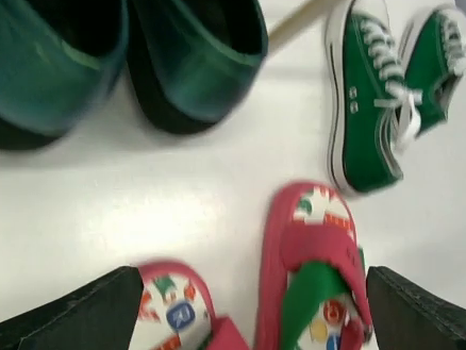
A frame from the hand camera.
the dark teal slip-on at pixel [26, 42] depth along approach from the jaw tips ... 10.1 centimeters
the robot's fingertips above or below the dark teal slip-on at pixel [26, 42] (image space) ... below
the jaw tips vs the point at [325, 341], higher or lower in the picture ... higher
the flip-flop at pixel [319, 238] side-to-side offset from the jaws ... right: 5.0 centimeters
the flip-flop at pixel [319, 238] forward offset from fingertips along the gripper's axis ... 13.7 centimeters
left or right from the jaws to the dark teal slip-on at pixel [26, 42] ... left
